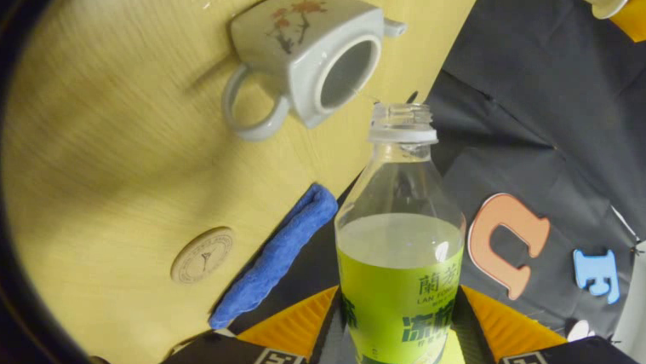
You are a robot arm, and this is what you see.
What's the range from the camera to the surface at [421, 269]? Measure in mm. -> Approx. 96 mm.
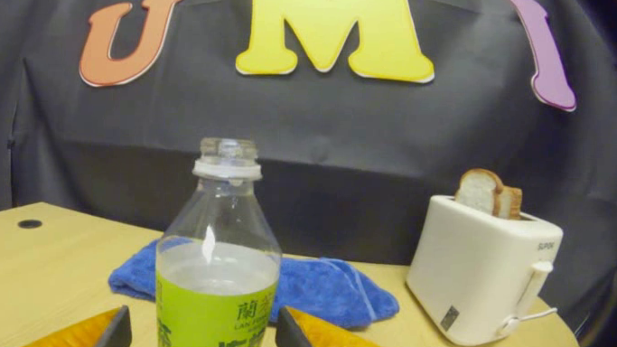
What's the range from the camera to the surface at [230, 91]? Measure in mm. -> Approx. 524 mm.
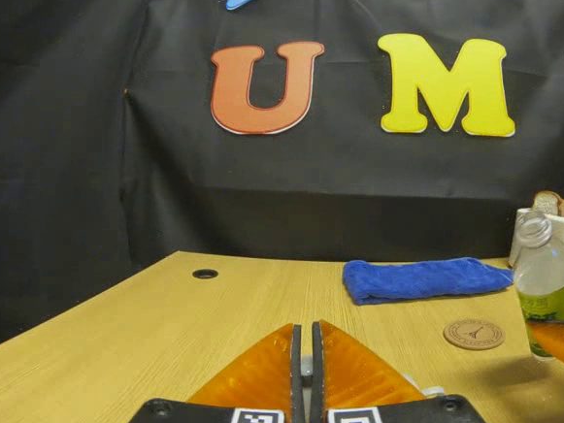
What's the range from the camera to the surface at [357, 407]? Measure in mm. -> Approx. 72 mm.
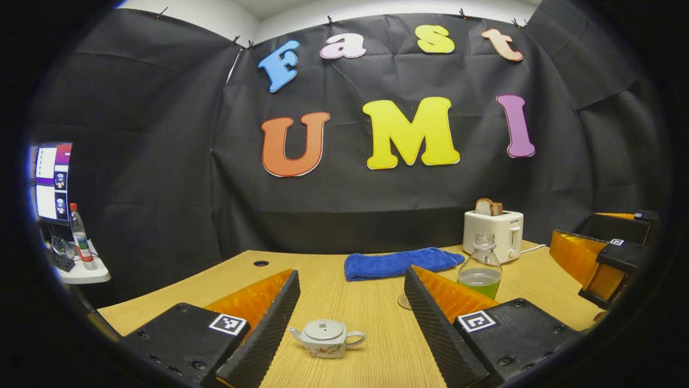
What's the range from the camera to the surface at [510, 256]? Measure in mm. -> Approx. 415 mm.
